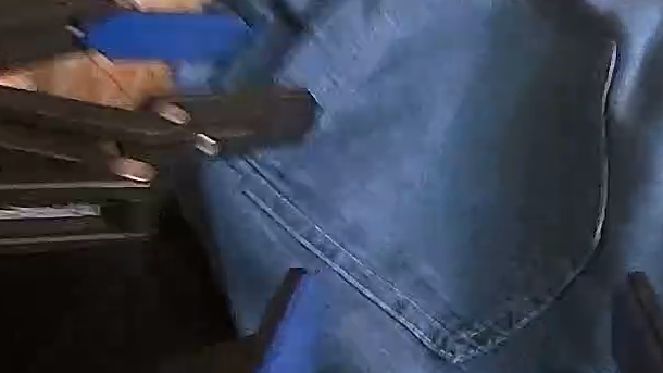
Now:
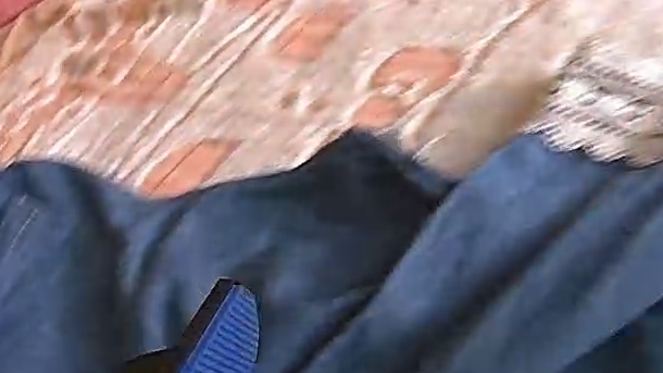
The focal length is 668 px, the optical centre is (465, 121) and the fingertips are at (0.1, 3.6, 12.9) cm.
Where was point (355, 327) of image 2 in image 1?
out of view
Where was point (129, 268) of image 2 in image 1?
[623, 74]
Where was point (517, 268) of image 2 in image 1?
out of view
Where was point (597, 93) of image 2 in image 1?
out of view
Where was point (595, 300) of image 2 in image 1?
out of view
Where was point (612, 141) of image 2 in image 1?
out of view
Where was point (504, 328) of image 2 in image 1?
out of view
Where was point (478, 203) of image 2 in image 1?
out of view
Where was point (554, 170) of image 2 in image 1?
out of view
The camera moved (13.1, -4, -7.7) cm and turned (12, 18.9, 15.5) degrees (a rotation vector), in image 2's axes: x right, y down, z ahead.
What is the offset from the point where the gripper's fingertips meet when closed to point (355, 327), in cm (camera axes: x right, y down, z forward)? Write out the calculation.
Match in image 1: out of view, so can't triangulate
Depth ≈ 22.6 cm
Right of the camera ≈ -3.9 cm
Down from the camera ≈ 7.3 cm
From the fingertips = (right, down, depth) − fingertips = (-3.9, 7.3, 22.6) − (0.1, 3.6, 12.9) = (-4.0, 3.7, 9.7) cm
Would the fingertips close on that exact spot? no
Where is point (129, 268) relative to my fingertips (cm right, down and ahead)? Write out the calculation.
Match in image 1: (623, 74)
Lens distortion: too large to triangulate
Depth ≈ 25.9 cm
Right of the camera ≈ -14.6 cm
Down from the camera ≈ 6.4 cm
From the fingertips = (right, down, depth) − fingertips = (-14.6, 6.4, 25.9) − (0.1, 3.6, 12.9) = (-14.7, 2.8, 13.0) cm
Would the fingertips close on that exact spot? no
